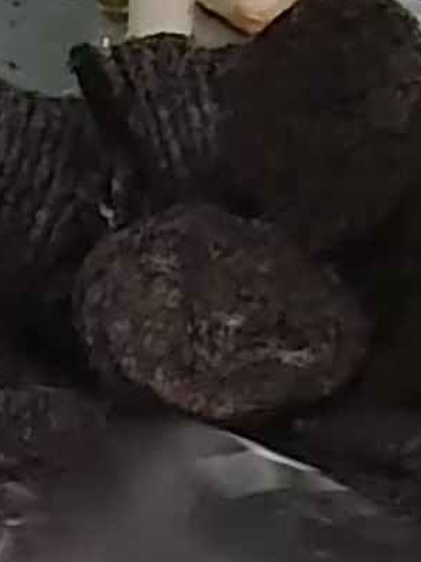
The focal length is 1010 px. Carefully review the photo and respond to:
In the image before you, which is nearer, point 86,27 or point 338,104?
point 338,104

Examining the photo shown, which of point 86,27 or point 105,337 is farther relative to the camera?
point 86,27

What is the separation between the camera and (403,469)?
685 millimetres

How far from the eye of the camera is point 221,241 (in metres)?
0.802

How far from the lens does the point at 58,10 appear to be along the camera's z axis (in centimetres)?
162.8

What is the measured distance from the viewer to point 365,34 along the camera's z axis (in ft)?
2.538

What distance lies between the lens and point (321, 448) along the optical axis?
696 mm

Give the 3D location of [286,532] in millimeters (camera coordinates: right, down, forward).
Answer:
(50, 165, 658)

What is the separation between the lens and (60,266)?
0.813 m

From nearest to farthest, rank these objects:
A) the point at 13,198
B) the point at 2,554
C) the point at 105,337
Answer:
the point at 2,554
the point at 105,337
the point at 13,198

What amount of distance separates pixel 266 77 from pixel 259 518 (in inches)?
14.39

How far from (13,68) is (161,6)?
0.824 feet

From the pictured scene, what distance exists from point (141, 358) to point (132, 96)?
0.842ft

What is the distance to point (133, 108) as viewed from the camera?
0.855 meters

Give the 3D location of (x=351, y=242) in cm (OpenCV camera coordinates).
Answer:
(11.3, -3.0, 81.3)

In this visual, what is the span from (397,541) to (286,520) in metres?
0.077

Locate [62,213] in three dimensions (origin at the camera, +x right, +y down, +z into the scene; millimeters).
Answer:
(-118, -54, 812)

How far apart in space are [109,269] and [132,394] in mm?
96

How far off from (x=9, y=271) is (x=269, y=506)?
0.947 feet

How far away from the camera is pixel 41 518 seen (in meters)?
0.672

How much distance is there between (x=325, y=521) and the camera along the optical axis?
2.179 ft

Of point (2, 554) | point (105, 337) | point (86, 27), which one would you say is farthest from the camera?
point (86, 27)

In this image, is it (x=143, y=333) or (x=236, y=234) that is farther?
(x=236, y=234)
